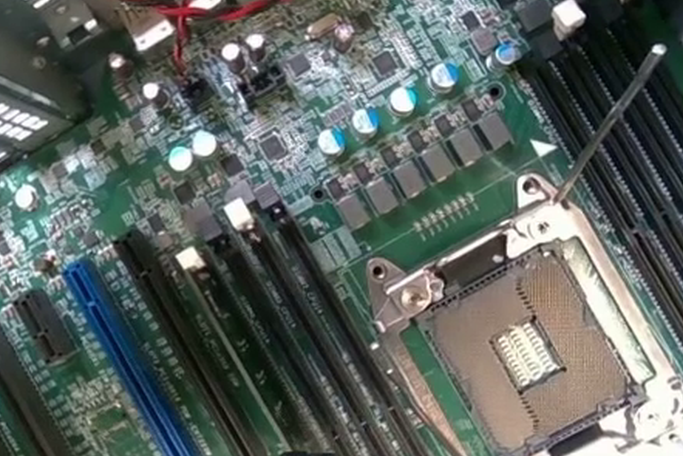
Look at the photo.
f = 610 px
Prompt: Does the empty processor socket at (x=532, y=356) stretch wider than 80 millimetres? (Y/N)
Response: N.

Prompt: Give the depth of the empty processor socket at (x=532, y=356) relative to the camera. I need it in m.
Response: 0.201 metres.

